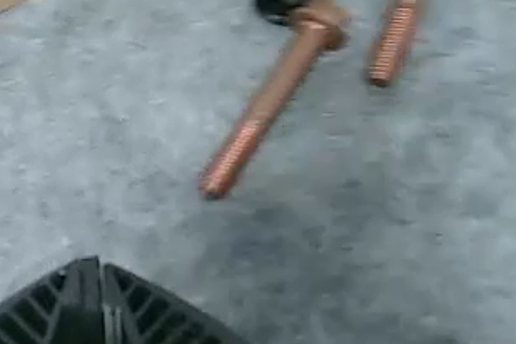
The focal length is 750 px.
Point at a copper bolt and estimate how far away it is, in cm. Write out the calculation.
Position in the image: (321, 22)
Edge pixels: (200, 180), (335, 6)
Size in the image = √((335 − 200)² + (180 − 6)²) = 220 px
True size ≈ 7.2 cm
Distance = focal length × true size / size in the image = 750 × 7.2 / 220 = 24.5 cm
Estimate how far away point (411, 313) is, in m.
0.21
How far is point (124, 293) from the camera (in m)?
0.12
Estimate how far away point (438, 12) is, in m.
0.26
